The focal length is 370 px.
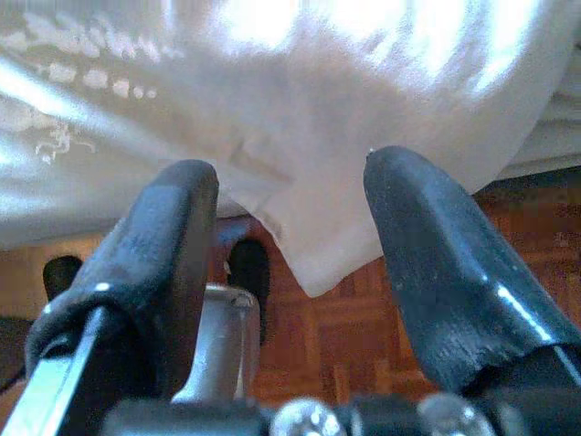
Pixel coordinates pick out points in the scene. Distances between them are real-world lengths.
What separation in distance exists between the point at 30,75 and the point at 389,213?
0.185 meters

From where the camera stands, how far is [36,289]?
0.641 meters

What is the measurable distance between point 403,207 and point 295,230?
0.615 feet

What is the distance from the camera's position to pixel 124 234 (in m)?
0.061

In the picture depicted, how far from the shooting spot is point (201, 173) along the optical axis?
0.084 meters

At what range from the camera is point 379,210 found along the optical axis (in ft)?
0.306

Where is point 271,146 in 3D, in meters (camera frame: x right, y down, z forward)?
(-0.011, -0.038, 0.195)

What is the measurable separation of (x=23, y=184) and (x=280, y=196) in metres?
0.169

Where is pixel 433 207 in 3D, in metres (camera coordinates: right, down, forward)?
(0.026, -0.002, 0.067)

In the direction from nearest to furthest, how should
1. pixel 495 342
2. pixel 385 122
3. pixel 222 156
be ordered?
pixel 495 342, pixel 385 122, pixel 222 156

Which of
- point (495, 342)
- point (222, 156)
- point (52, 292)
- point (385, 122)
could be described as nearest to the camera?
point (495, 342)

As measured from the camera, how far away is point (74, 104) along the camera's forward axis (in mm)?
181

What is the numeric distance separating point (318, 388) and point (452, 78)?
27.06 inches

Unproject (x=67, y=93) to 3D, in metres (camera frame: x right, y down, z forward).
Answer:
(-0.111, -0.062, 0.178)

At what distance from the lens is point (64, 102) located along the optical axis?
18.0 centimetres

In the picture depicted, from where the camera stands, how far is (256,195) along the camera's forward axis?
0.246 metres

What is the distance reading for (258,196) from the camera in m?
0.248

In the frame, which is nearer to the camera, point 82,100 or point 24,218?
point 82,100

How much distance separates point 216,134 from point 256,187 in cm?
5.2

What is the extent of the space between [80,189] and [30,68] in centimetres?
9.1

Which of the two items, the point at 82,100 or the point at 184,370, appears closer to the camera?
the point at 184,370

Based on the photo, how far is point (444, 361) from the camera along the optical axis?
6.5cm

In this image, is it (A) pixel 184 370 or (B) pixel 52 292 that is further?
(B) pixel 52 292
